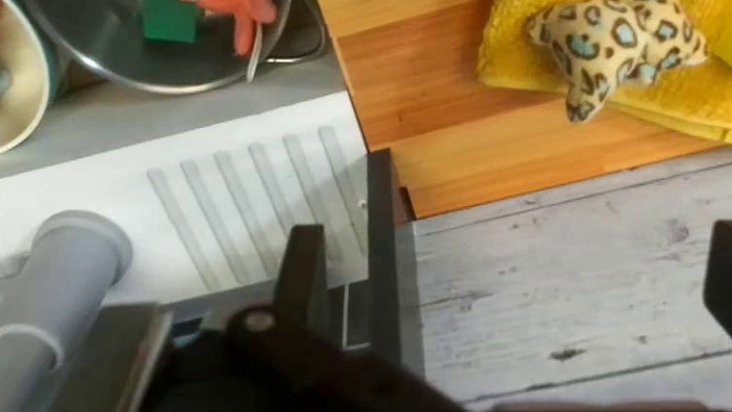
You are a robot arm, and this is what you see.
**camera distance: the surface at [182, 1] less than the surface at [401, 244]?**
No.

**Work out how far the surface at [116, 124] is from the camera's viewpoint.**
Roughly 0.382 meters.

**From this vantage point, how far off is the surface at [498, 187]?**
Roughly 0.362 meters.

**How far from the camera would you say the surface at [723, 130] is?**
Roughly 0.332 meters.

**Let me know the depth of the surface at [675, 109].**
Roughly 0.323 meters.

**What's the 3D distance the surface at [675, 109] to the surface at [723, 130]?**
Roughly 0.030 meters.

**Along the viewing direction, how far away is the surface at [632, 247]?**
Roughly 0.314 meters.

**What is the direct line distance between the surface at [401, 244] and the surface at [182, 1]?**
Roughly 0.182 meters.

